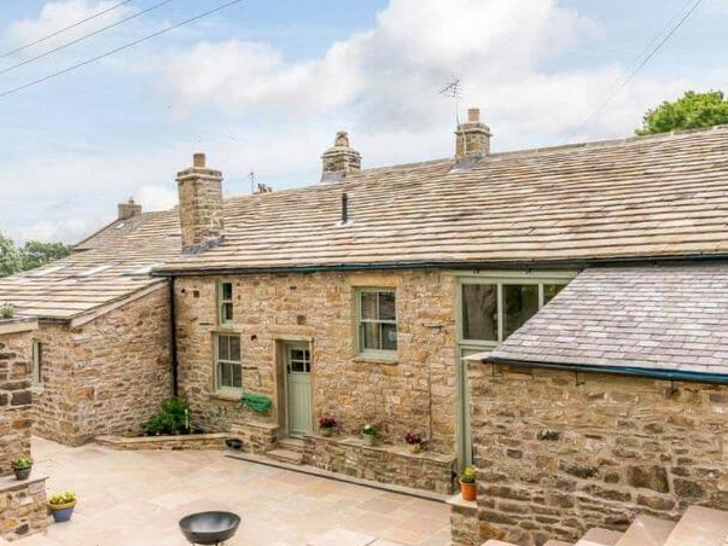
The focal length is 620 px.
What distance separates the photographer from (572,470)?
6952mm

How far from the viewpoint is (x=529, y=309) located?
10.5 metres

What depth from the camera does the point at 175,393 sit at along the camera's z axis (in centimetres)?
1610

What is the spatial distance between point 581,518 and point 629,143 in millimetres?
9863

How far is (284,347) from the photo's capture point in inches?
551

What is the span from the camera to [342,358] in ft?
41.6

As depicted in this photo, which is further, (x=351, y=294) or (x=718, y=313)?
(x=351, y=294)

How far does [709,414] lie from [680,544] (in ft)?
4.84

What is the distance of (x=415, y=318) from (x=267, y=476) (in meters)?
4.36

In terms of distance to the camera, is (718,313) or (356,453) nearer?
(718,313)

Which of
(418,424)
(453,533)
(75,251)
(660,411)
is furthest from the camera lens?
(75,251)

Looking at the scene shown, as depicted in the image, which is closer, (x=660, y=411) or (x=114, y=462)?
(x=660, y=411)

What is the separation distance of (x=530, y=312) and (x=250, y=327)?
6702mm

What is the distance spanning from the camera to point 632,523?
637 cm

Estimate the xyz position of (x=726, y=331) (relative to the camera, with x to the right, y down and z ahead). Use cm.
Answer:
(405, 66, 682)

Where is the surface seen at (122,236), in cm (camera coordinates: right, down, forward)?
(-988, -147, 2601)

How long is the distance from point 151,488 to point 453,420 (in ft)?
18.7

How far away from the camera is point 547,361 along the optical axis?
7.09m

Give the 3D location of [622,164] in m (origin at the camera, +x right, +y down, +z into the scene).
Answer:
(5.37, -2.23, 12.93)

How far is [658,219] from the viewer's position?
10.0 metres

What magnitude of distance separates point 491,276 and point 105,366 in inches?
375

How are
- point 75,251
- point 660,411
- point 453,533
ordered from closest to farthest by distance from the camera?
point 660,411 → point 453,533 → point 75,251

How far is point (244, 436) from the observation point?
1395 cm
